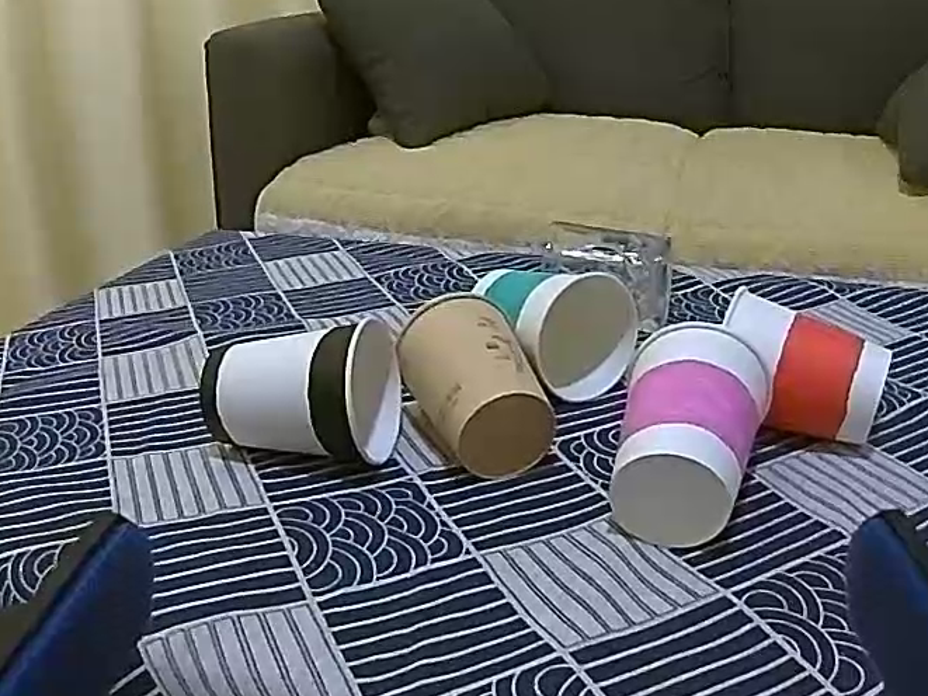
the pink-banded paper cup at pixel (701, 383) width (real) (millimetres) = 58
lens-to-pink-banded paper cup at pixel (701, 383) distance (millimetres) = 377
